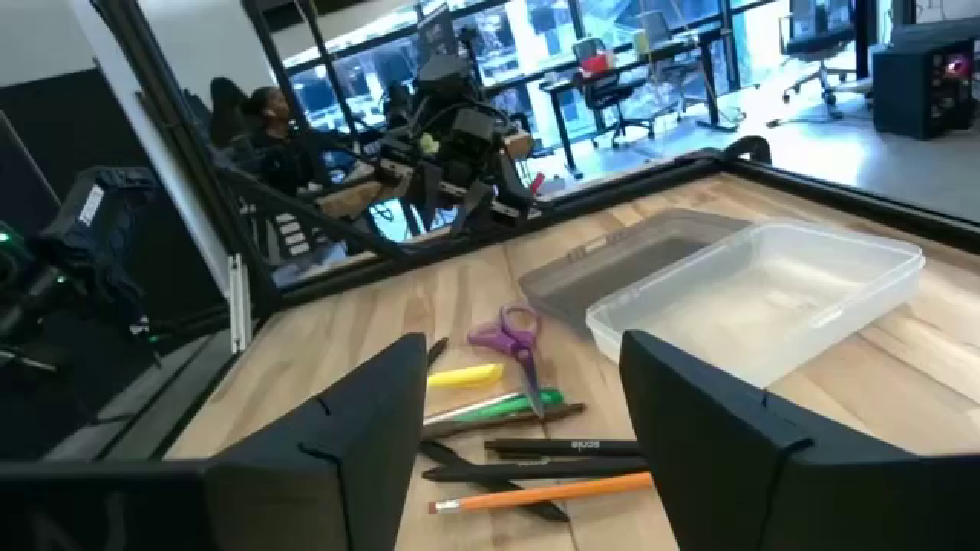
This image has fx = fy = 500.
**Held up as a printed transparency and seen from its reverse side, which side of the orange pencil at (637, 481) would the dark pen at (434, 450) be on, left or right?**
Right.

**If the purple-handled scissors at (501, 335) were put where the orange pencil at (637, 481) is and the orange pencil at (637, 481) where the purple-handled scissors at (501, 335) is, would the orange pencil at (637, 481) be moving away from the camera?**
Yes.

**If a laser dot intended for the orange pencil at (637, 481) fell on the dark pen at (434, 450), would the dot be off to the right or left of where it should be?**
Left.

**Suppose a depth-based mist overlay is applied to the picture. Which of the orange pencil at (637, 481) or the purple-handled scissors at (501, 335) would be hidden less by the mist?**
The orange pencil.

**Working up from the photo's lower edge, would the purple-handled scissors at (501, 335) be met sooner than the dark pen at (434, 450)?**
No.

